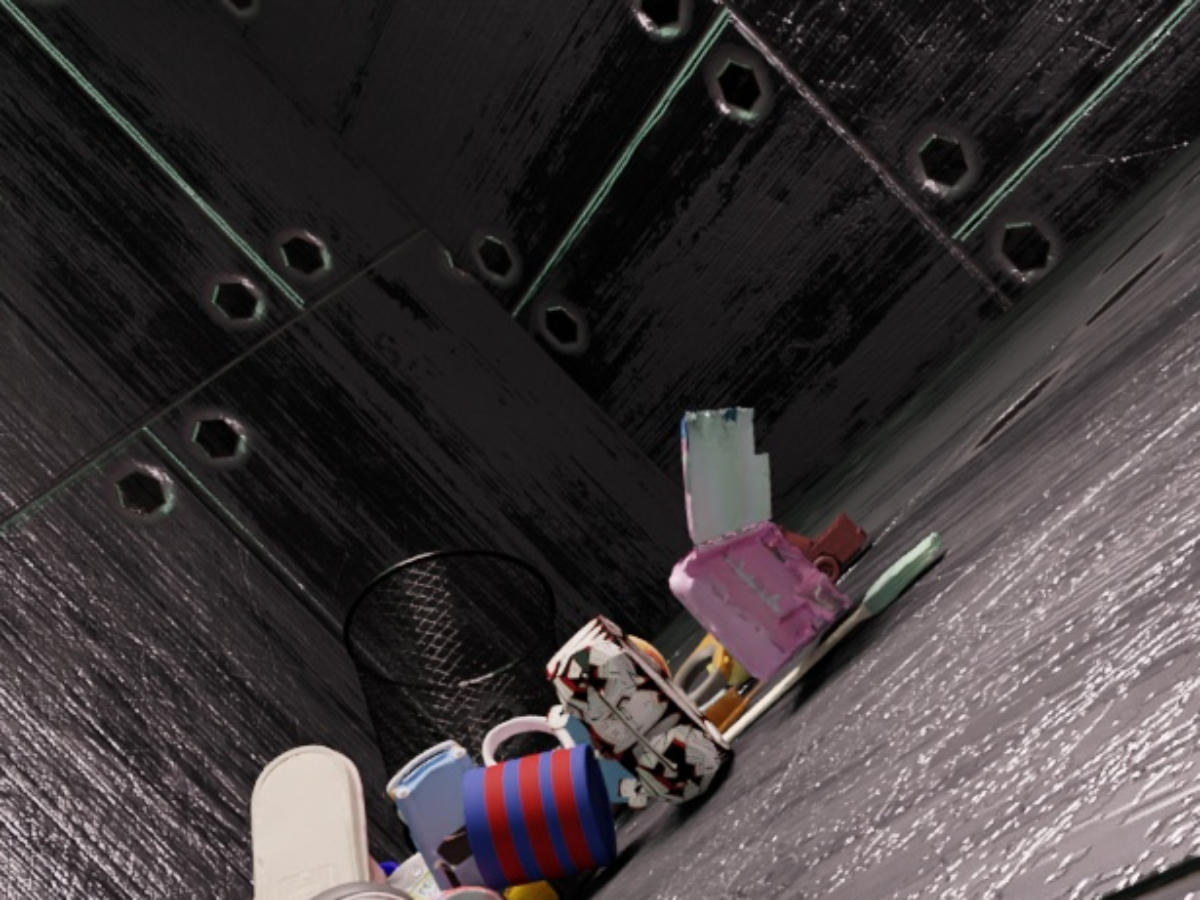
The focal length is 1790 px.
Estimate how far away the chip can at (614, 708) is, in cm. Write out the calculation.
Edges: (553, 656), (663, 792)
Physical size parallel to the image plane ~ 13.0 cm
Size in pixels = sqrt((663 - 553)**2 + (792 - 656)**2) = 175 px
Depth = focal length * physical size / size in pixels = 1790 * 13.0 / 175 = 133.0 cm
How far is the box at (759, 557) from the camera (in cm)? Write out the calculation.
Edges: (681, 424), (802, 655)
Physical size parallel to the image plane ~ 16.0 cm
Size in pixels = sqrt((802 - 681)**2 + (655 - 424)**2) = 261 px
Depth = focal length * physical size / size in pixels = 1790 * 16.0 / 261 = 109.7 cm
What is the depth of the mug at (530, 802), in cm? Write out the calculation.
Edges: (540, 718), (540, 881)
Physical size parallel to the image plane ~ 9.9 cm
Size in pixels = 881 - 718 = 163 px
Depth = focal length * physical size / size in pixels = 1790 * 9.9 / 163 = 108.7 cm
